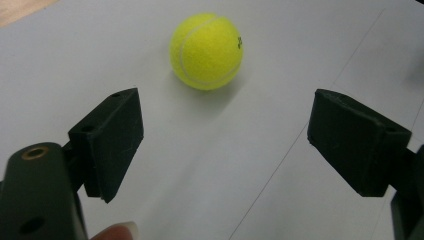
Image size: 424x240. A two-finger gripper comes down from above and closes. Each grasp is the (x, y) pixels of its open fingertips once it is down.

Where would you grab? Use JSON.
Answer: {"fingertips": [[157, 50], [252, 66]]}

